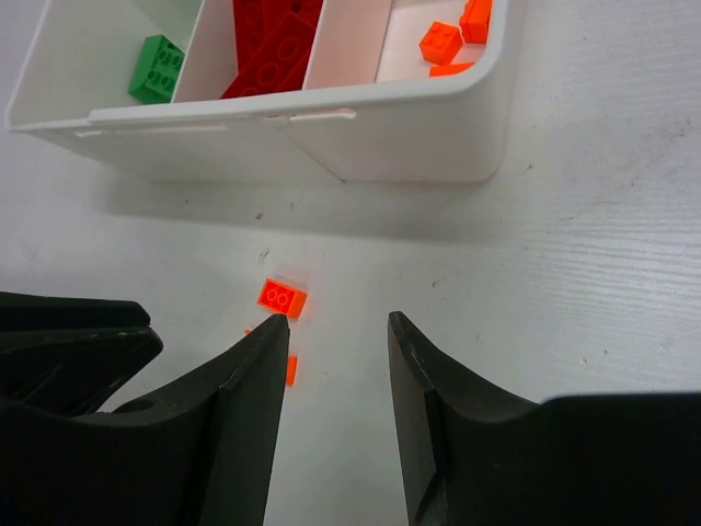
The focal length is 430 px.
The real-world distance between the spot at pixel (x=670, y=208) and the spot at pixel (x=520, y=150) is approximately seven centimetres.
From the look of it, the spot at pixel (x=428, y=189) is twenty-three centimetres from the camera.
The depth of the spot at pixel (x=164, y=201) is thirty-two centimetres.
Looking through the camera, the spot at pixel (x=638, y=297) is about eighteen centimetres away.
Of the spot at pixel (x=249, y=369) and the spot at pixel (x=553, y=461), the camera is closer to the spot at pixel (x=553, y=461).
distance from the spot at pixel (x=638, y=297) to the spot at pixel (x=553, y=461) is roughly eighteen centimetres
Out of the spot at pixel (x=670, y=208) and the spot at pixel (x=520, y=150), closest to the camera is the spot at pixel (x=670, y=208).
